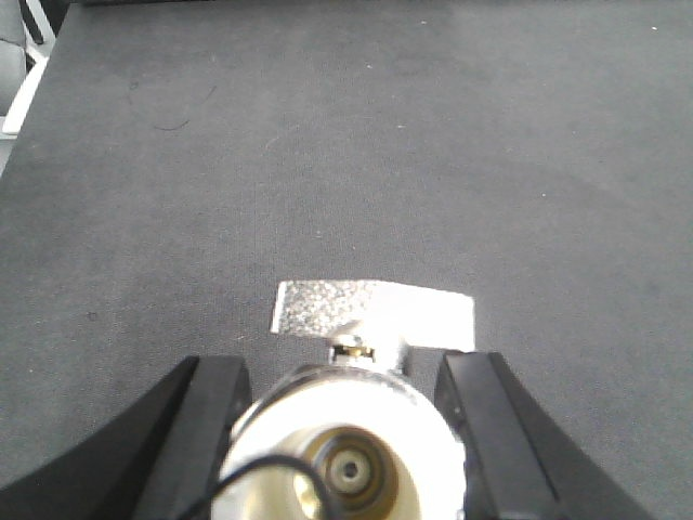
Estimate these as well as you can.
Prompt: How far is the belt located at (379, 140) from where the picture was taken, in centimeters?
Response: 60.6 cm

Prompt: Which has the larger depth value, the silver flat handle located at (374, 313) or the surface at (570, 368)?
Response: the surface at (570, 368)

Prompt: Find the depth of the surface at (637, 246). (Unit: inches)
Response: 20.3 in

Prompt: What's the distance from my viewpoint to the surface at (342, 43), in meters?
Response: 0.722 m

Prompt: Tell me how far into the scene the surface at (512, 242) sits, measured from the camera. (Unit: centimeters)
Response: 51.8 cm

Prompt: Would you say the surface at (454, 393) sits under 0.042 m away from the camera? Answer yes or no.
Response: no

